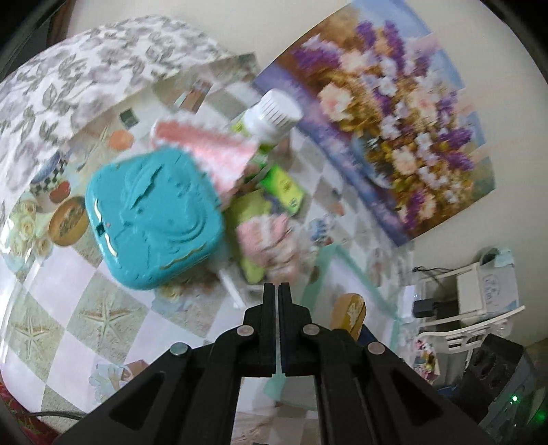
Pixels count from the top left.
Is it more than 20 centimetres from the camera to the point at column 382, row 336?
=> Yes
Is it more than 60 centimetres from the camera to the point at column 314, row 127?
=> No
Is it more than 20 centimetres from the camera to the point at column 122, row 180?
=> No
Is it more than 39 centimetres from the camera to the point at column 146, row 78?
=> No
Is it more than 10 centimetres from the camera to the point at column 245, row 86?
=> Yes
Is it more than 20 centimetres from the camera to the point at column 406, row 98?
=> Yes
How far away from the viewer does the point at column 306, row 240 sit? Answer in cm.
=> 31.2
